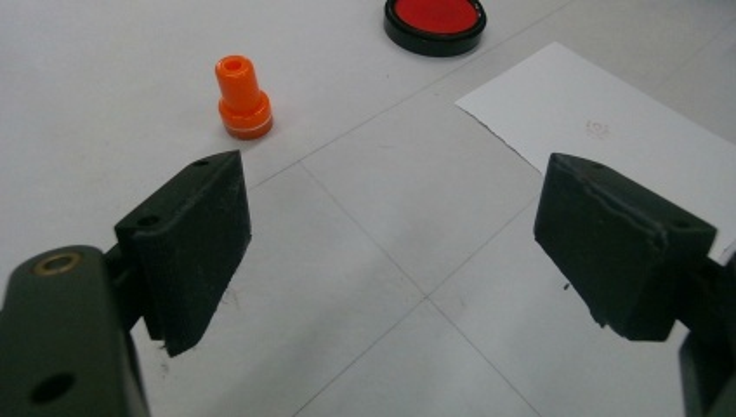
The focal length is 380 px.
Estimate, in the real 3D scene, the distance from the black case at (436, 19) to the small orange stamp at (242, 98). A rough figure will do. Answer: 0.14 m
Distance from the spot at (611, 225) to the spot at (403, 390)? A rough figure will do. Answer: 0.09 m
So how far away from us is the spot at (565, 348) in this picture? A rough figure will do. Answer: 0.15 m
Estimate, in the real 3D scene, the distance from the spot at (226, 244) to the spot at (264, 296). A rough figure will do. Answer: 0.07 m
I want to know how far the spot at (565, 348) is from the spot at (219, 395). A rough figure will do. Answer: 0.13 m
